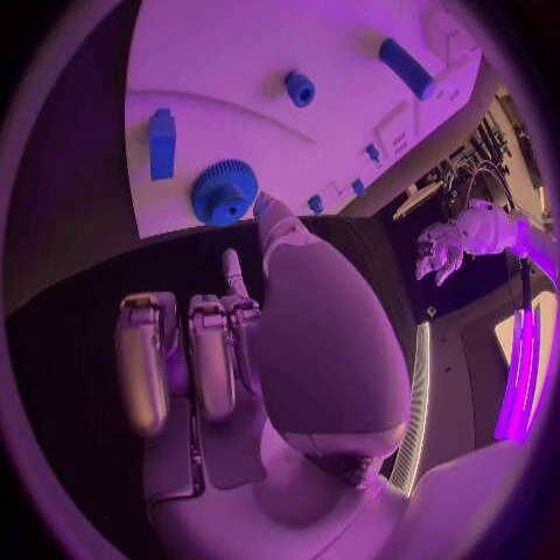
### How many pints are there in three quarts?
There are six pints in three quarts.

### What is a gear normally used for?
A gear is used to pass turning motion and force from one part of a machine to another.

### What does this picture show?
A robot hand reaches toward a pale board with several blue parts on it, including a toothed wheel, with another robot hand off to the right.

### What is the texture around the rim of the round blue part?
Evenly spaced teeth

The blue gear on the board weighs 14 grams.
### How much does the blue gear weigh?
The blue gear weighs 14 grams.

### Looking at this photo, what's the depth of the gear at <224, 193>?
Approximately 4.4 inches.

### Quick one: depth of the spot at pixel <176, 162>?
3.2 inches, roughly.

